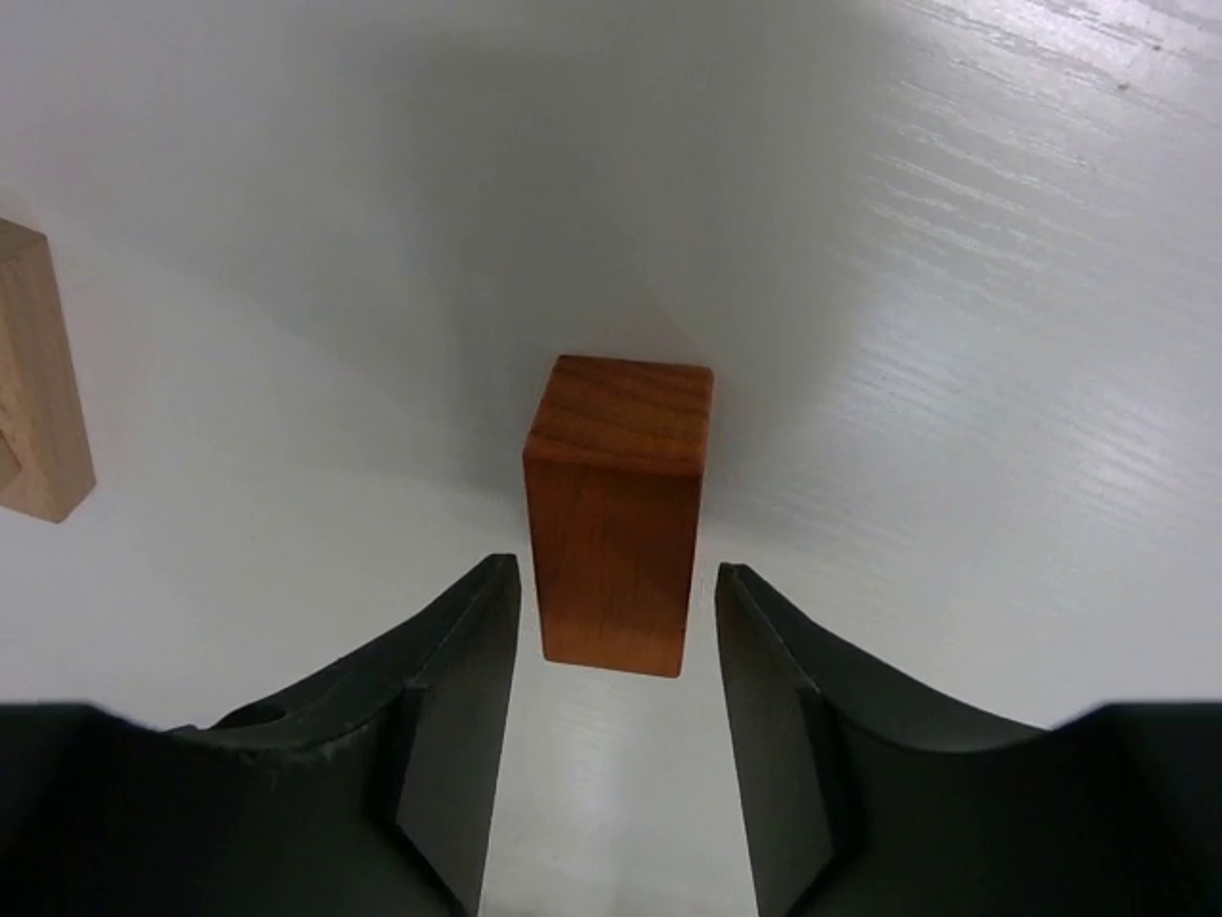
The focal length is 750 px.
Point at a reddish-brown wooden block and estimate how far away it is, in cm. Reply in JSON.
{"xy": [613, 459], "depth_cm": 12.0}
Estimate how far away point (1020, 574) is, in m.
0.162
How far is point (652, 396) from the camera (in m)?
0.132
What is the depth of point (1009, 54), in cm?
9.9
